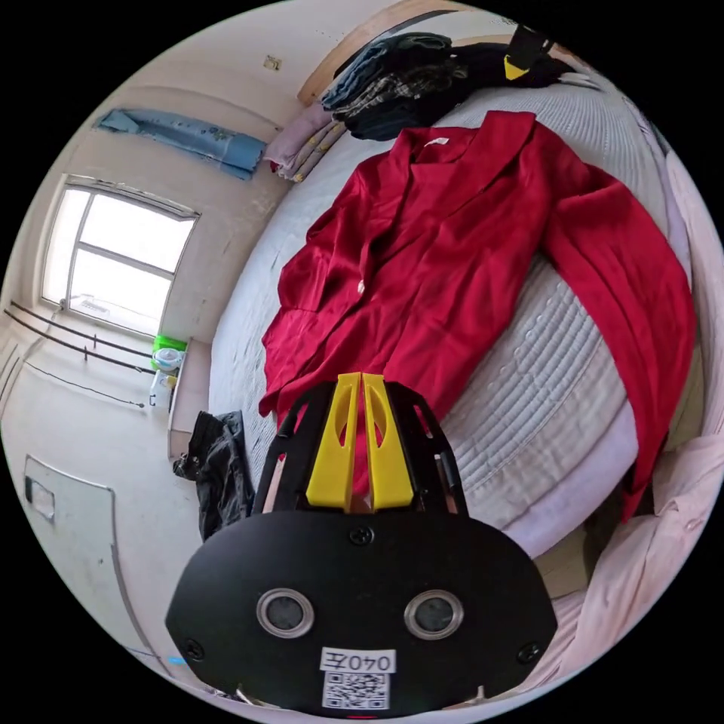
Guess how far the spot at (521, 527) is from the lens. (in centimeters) 12
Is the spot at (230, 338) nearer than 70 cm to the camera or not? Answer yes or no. No
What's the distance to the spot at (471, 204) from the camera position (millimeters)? 179
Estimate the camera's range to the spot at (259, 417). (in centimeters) 49
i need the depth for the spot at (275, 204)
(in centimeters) 141
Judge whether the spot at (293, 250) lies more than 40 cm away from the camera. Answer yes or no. Yes
